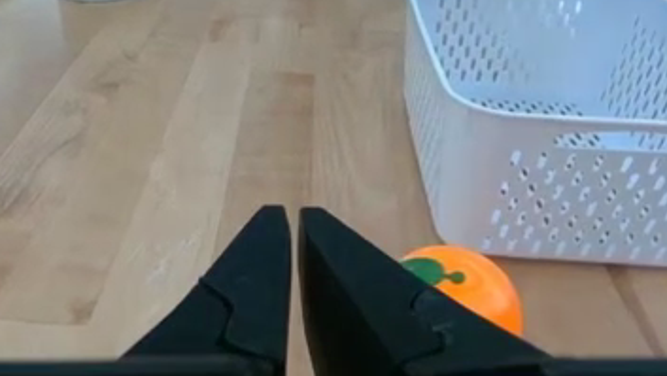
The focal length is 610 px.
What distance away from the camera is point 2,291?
267mm

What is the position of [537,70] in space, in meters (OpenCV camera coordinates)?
(0.146, -0.086, 0.465)

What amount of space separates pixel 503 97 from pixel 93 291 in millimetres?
315

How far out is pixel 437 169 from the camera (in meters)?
0.32

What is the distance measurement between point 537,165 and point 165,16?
38.5 cm

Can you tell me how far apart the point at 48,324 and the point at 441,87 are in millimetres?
202

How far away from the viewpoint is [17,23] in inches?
19.91

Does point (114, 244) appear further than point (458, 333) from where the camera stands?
Yes

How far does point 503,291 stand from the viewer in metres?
0.24

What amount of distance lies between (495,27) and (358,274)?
409mm

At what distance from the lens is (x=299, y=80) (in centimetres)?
45.5

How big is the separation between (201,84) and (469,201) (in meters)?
0.23

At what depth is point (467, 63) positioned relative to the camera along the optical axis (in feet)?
1.53

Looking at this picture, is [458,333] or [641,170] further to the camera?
[641,170]

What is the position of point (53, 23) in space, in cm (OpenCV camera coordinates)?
(-25.1, -14.7, 51.1)

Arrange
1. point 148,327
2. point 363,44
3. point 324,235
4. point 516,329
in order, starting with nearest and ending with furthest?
1. point 324,235
2. point 516,329
3. point 148,327
4. point 363,44

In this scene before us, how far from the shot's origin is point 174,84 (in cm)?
43.6

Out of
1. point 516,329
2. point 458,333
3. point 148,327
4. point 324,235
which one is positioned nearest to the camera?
point 458,333

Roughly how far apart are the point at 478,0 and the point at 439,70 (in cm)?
18.8

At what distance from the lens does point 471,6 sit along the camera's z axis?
44.5 centimetres

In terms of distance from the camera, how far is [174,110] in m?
0.41

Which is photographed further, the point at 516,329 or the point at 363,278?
the point at 516,329

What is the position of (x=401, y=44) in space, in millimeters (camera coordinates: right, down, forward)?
(55, -121, 517)
